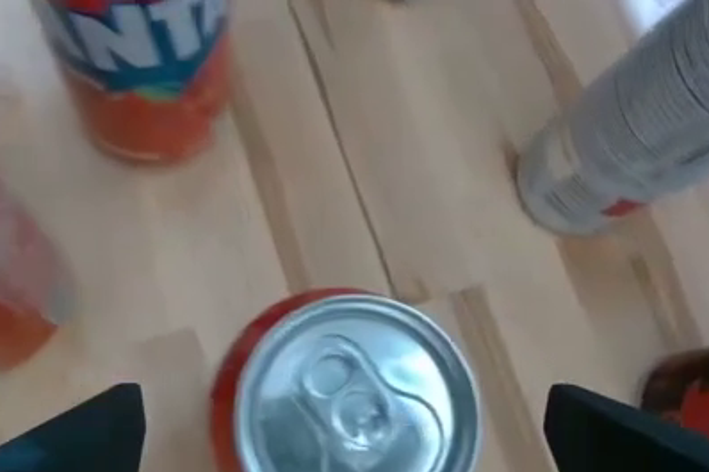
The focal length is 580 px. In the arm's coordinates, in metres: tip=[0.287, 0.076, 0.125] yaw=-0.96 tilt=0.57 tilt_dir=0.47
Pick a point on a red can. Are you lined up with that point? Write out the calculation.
Red can: pixel (350, 423)
Going straight down, the gripper lands at: (348, 415)
Gap right in the image: about 0.001 m
Gap up in the image: about -0.002 m
Image right, in the arm's axes = (cos(yaw), sin(yaw)) = (cos(-0.96), sin(-0.96)) = (0.574, -0.819)
Image up, in the arm's axes = (-sin(yaw), cos(yaw)) = (0.819, 0.574)
Move = gap right * image right + gap up * image up = 0.001 * (0.574, -0.819) + (-0.002) * (0.819, 0.574) = (-0.001, -0.002) m
Target = tip + move = (0.287, 0.076) + (-0.001, -0.002) = (0.286, 0.074) m
Length of the move = sqrt((-0.001)^2 + (-0.002)^2) = 0.002 m
Lined up (within 0.02 m)? 0.002 < 0.02, so yes
